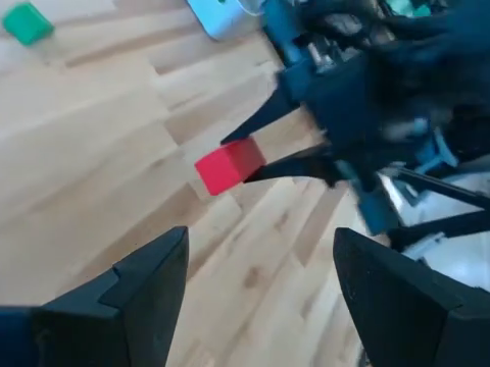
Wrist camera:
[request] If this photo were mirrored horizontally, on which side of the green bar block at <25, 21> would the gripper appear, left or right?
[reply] Left
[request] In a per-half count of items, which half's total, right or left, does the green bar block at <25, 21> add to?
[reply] Left
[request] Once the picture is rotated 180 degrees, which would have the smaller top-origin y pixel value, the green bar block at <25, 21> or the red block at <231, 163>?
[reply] The red block
